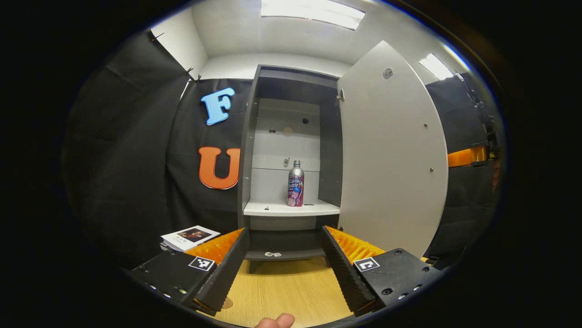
The real-world distance between point (259, 238) and the lone grey cabinet at (291, 150) is approximately 50.0 centimeters.
The lone grey cabinet at (291, 150) and point (221, 129) differ in depth, and the closer of them is the lone grey cabinet at (291, 150).
The distance from the camera to point (330, 146) is 62.3 centimeters.
Measured point to point, point (184, 216) and point (266, 83) are 102.4 centimeters apart.
The Euclidean distance from point (221, 129) to point (330, 146) measures 73.7 centimeters.
In camera coordinates, point (266, 83) has a depth of 54.5 centimeters.
Point (371, 164) appears at a camera distance of 34.8 centimeters.
In the depth comparison of point (184, 216) and point (259, 238), the closer one is point (259, 238).
